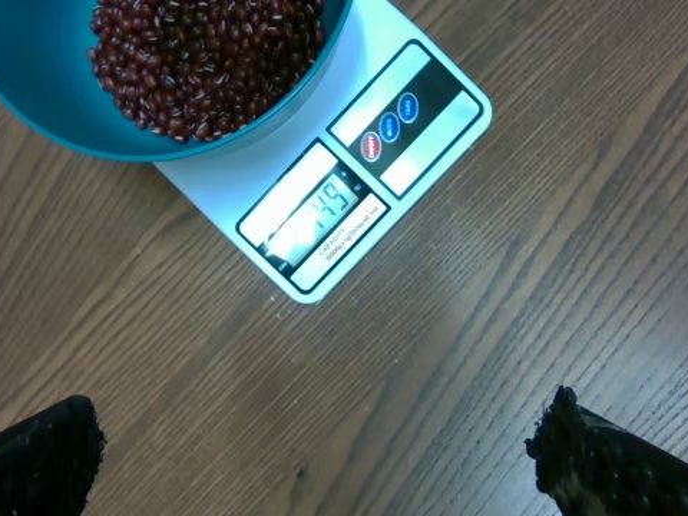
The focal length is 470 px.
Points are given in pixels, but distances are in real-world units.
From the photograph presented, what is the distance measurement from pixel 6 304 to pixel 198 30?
0.210 metres

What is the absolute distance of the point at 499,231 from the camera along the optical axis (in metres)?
0.265

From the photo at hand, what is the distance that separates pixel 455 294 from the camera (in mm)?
266

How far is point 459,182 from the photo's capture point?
267 millimetres

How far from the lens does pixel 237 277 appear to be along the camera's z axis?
274 millimetres

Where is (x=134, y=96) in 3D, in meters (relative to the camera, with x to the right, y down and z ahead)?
(-0.104, -0.080, 0.226)

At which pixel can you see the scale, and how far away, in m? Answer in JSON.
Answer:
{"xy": [433, 151], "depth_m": 0.253}

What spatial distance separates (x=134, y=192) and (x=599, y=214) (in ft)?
0.890

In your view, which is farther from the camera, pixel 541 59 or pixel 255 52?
pixel 541 59

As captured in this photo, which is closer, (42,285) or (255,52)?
(255,52)

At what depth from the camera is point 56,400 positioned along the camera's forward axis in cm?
28.0

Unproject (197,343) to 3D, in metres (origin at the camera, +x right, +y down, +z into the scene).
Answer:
(-0.088, 0.051, 0.275)

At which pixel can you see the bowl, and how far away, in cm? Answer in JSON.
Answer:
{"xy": [26, 106], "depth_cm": 18.4}

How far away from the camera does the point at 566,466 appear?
0.090 meters

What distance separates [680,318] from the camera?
0.846 ft

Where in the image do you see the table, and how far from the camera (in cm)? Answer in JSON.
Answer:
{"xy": [585, 228], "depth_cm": 26.2}

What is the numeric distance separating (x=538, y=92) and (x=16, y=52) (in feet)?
0.864

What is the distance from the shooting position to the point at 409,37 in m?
0.250

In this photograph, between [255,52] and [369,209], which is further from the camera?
[369,209]

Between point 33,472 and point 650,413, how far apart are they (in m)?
0.290
